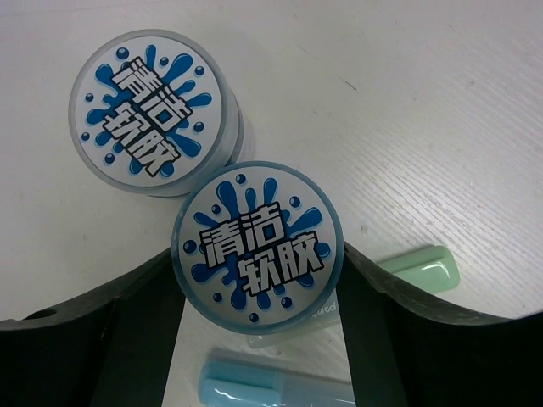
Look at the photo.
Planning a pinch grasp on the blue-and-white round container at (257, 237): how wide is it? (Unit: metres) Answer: 0.063 metres
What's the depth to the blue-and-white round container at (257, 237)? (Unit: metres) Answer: 0.124 metres
